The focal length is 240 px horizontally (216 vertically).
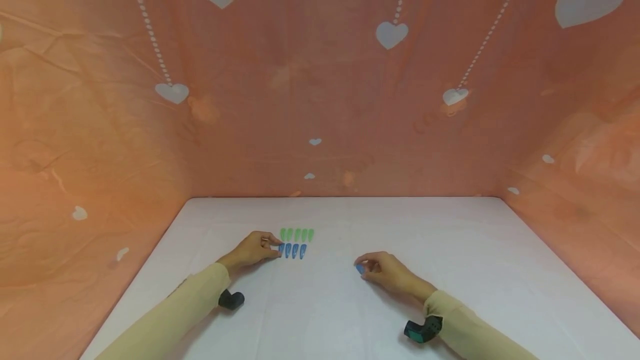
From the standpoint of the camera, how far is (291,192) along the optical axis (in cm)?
74.0

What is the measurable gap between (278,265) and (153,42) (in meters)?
0.538

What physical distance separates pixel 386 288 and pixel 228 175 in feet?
1.651

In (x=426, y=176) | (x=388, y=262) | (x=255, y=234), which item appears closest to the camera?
(x=388, y=262)

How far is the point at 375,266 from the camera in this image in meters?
0.540

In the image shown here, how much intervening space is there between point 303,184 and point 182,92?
39.5 centimetres

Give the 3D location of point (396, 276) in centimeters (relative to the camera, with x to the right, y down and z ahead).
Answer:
(14.1, 20.8, 45.5)

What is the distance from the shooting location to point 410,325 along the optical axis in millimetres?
410

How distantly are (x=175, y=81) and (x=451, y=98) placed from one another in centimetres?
59.8

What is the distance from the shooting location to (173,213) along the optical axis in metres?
0.647

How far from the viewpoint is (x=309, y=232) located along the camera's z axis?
636 mm

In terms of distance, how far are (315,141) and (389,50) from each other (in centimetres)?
26.7

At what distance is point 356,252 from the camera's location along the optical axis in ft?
1.942

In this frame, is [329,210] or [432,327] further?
[329,210]

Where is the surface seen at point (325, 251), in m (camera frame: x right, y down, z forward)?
(0.005, 0.201, 0.589)

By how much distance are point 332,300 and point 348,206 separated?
0.300 m

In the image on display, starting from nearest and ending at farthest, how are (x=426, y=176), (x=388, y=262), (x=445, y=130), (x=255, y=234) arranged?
1. (x=388, y=262)
2. (x=255, y=234)
3. (x=445, y=130)
4. (x=426, y=176)

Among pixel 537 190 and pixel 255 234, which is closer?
pixel 255 234

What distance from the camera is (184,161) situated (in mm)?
591

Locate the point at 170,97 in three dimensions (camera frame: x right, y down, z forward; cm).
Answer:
(-30.7, -18.2, 47.5)

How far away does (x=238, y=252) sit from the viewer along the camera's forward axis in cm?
49.0

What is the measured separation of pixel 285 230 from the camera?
63.1cm
